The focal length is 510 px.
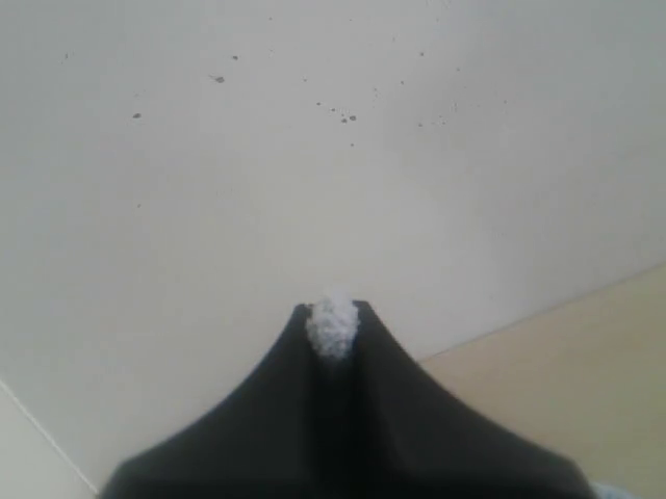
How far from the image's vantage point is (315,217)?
0.584 m

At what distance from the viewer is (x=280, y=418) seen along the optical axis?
0.069 m

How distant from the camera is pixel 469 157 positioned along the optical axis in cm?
56.7

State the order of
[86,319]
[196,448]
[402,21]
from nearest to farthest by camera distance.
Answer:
[196,448] → [402,21] → [86,319]

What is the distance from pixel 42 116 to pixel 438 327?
508 millimetres

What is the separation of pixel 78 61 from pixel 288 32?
0.702ft

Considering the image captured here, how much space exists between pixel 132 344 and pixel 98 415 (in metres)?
0.119

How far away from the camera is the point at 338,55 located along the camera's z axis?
0.526m

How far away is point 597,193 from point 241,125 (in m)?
0.405

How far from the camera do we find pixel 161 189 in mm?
568

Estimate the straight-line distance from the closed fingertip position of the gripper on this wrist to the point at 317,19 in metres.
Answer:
0.461

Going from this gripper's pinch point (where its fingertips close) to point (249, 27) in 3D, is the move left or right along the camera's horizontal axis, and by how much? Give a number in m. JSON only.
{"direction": "left", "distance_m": 0.083}

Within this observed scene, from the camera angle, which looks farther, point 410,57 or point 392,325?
point 392,325

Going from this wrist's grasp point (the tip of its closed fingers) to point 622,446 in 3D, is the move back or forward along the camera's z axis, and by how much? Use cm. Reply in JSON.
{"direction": "forward", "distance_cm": 32.0}

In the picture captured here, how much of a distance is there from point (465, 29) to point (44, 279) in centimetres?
54.0

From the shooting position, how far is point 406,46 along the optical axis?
525 millimetres

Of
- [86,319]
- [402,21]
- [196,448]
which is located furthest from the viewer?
[86,319]

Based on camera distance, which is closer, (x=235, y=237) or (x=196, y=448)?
(x=196, y=448)

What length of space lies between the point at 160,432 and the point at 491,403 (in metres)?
0.423

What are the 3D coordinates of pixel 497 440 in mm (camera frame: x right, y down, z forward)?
(20, 26, 63)

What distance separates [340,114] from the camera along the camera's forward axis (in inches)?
21.54

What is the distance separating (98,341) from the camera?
2.060ft

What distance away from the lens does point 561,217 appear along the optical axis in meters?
0.594

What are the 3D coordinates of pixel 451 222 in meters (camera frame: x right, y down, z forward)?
(0.139, -0.004, 0.595)

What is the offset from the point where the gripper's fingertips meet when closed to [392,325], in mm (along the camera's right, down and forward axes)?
(75, 93, 520)

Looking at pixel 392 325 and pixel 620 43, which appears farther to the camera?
pixel 392 325

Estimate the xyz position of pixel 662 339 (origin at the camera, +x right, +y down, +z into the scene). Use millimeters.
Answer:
(336, 115, 525)
